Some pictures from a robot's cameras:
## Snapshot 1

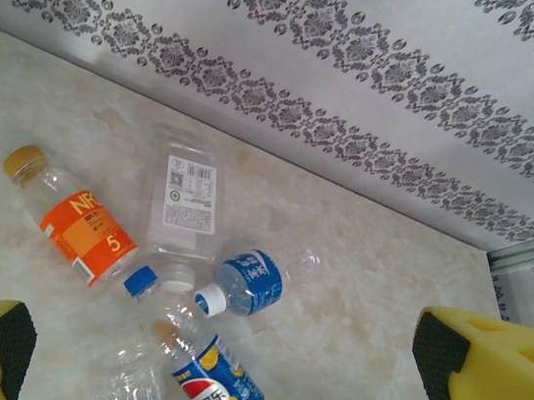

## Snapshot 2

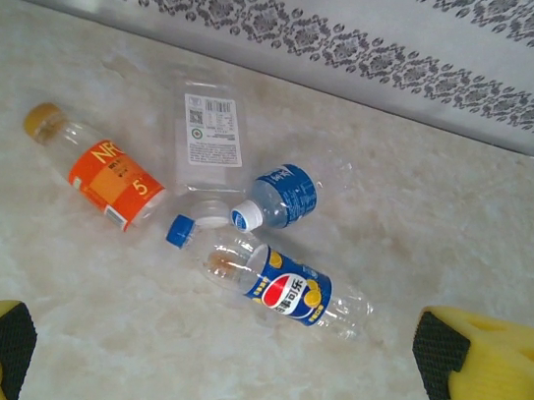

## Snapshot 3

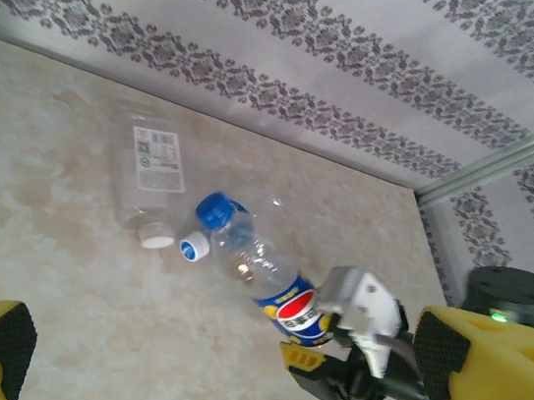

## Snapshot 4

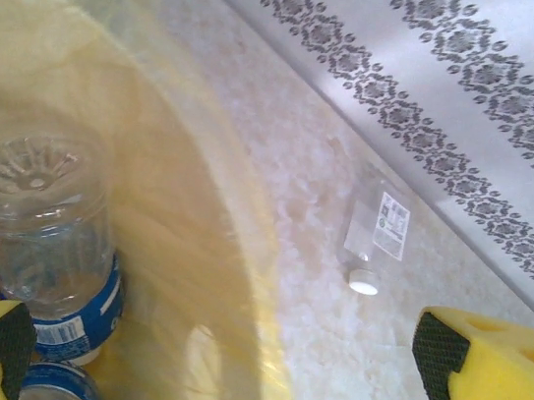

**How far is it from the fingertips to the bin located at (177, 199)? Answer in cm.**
The bin located at (177, 199) is 7.3 cm away.

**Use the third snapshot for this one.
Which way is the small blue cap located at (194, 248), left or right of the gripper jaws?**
Easy: left.

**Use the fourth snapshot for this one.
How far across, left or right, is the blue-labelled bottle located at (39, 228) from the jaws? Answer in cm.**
Should be 7.5 cm to the left.

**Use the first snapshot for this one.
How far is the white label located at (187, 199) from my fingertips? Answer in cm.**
Around 33.5 cm to the white label located at (187, 199).

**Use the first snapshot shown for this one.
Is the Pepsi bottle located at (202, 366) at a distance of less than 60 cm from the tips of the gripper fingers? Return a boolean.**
True

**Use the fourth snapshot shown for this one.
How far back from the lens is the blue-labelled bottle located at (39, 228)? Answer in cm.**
I'd say 15.7 cm.

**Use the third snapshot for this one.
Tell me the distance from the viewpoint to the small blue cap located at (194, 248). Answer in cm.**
45.0 cm or so.

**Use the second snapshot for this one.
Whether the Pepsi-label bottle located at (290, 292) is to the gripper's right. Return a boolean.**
True

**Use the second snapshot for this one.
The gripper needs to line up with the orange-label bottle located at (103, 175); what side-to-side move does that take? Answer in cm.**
Just about 10.9 cm to the left.

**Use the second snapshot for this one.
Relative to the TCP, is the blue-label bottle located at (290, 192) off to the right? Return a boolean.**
True

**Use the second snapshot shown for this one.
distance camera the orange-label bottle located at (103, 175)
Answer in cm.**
I'd say 35.6 cm.

